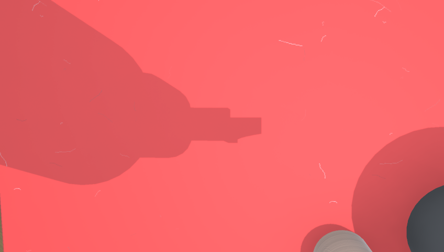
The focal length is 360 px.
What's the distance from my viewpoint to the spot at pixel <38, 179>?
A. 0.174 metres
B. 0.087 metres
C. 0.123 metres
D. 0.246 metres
D.
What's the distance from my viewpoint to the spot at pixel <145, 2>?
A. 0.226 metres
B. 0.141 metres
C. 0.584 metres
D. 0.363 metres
A.
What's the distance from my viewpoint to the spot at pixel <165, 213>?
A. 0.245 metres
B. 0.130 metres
A.
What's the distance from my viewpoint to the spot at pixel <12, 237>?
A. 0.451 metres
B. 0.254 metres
B.
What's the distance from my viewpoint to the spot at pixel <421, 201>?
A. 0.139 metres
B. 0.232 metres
B.
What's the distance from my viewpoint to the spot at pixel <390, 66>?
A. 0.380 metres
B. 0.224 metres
B.
